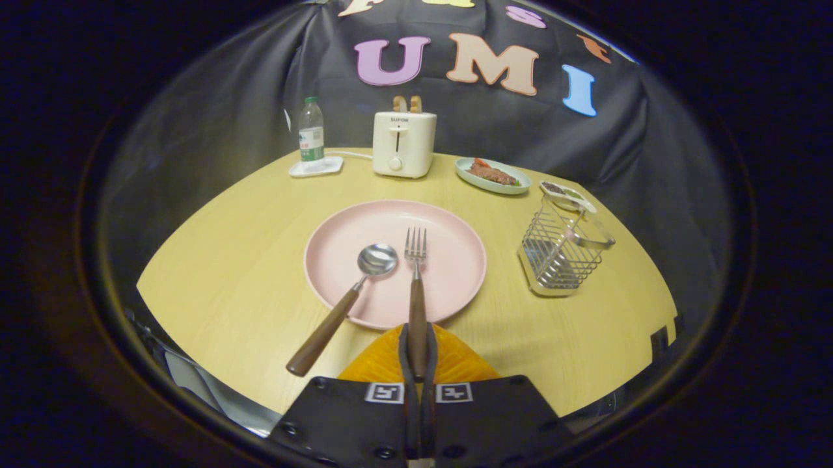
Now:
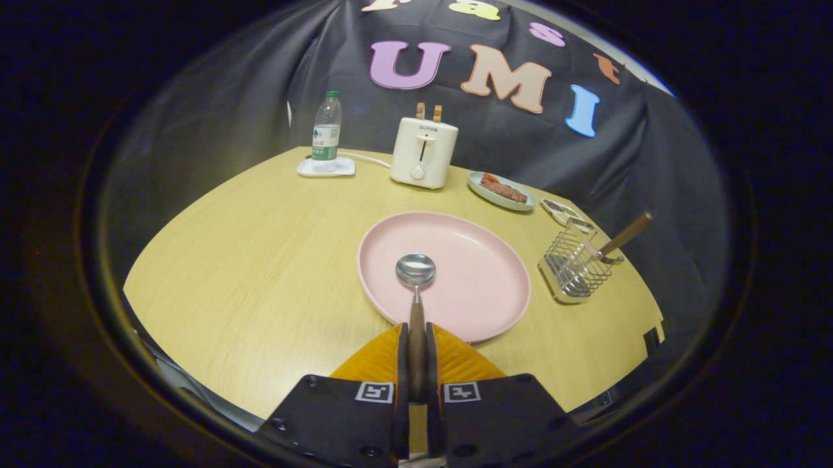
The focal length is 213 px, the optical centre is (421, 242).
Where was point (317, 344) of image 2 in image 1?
[272, 319]
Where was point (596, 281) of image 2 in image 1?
[585, 270]
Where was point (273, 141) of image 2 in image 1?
[274, 147]
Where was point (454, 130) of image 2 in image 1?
[430, 118]
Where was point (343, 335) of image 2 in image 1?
[292, 313]
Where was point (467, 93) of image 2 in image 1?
[455, 81]
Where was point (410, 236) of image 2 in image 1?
[373, 225]
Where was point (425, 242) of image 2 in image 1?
[388, 231]
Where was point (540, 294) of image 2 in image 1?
[517, 285]
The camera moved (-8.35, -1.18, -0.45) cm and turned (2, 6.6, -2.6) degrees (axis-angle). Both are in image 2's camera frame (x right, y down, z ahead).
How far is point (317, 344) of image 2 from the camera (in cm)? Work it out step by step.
Match in image 1: (272, 319)
Lens distortion: too large to triangulate
Depth ≈ 14.4 cm
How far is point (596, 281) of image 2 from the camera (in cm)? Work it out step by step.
Match in image 1: (585, 270)
Lens distortion: too large to triangulate
Depth ≈ 21.7 cm
